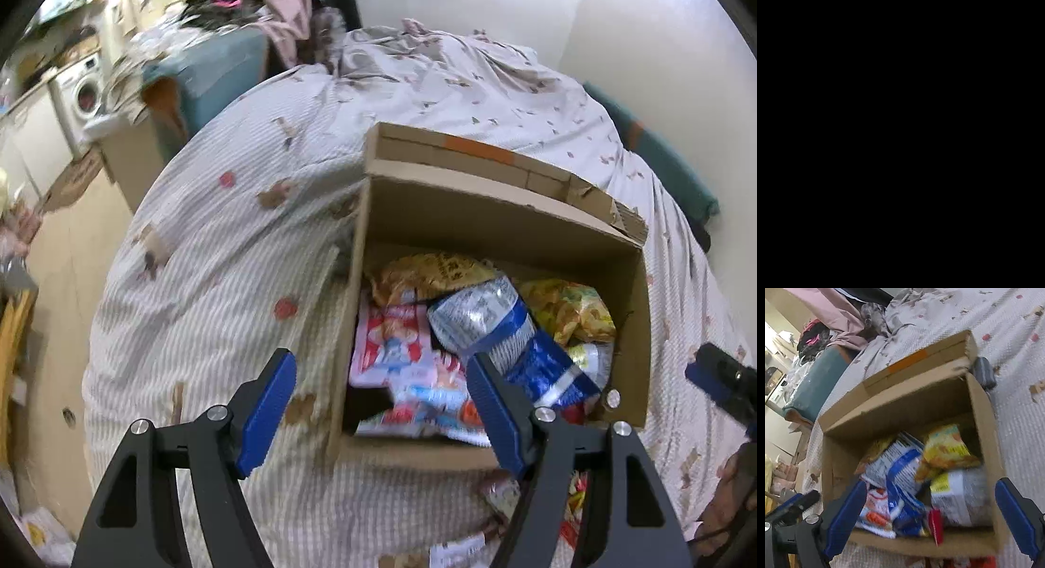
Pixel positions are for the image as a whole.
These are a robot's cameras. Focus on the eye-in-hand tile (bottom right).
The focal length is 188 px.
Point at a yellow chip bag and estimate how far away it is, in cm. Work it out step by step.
Location: (947, 450)
Edge pixels: (935, 429), (948, 471)
Span in the image = sqrt((948 - 935)^2 + (471 - 429)^2) = 44 px
Actual span: about 5.5 cm
Depth = focal length * actual span / span in the image = 188 * 5.5 / 44 = 23.5 cm
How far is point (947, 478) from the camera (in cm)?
22.0
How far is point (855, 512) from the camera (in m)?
0.092
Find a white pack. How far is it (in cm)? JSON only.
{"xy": [962, 496], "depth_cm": 20.3}
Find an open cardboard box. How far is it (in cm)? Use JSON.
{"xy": [833, 459], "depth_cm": 31.2}
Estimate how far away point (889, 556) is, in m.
0.258
